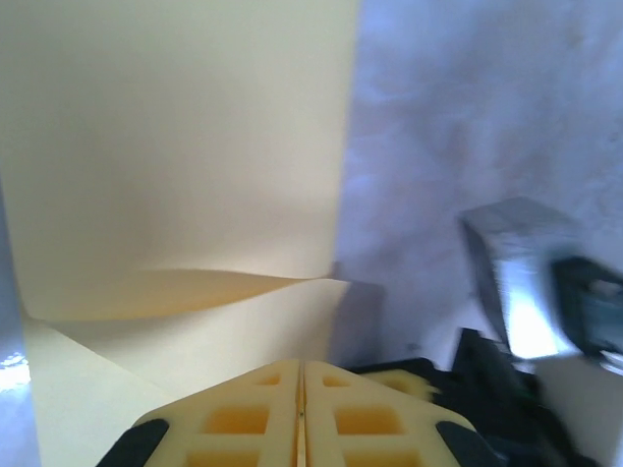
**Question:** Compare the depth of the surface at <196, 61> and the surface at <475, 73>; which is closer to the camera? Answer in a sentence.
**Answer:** Looking at the surface at <196, 61> and the surface at <475, 73>, the camera sits closer to the surface at <196, 61>.

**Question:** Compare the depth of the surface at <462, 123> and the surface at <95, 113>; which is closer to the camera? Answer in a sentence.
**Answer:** Looking at the surface at <462, 123> and the surface at <95, 113>, the camera sits closer to the surface at <95, 113>.

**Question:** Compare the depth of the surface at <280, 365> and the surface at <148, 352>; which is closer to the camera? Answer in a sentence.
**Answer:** Looking at the surface at <280, 365> and the surface at <148, 352>, the camera sits closer to the surface at <280, 365>.

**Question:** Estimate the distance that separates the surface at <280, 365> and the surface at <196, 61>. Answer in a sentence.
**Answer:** Measured point to point, the surface at <280, 365> and the surface at <196, 61> are 77 mm apart.

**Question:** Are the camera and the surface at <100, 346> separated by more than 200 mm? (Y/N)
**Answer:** N

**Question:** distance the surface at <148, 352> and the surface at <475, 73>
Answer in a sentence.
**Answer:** As the crow flies, the surface at <148, 352> to the surface at <475, 73> is 170 mm.

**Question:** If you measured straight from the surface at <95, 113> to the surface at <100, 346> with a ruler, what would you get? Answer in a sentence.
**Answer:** The distance of the surface at <95, 113> from the surface at <100, 346> is about 60 mm.

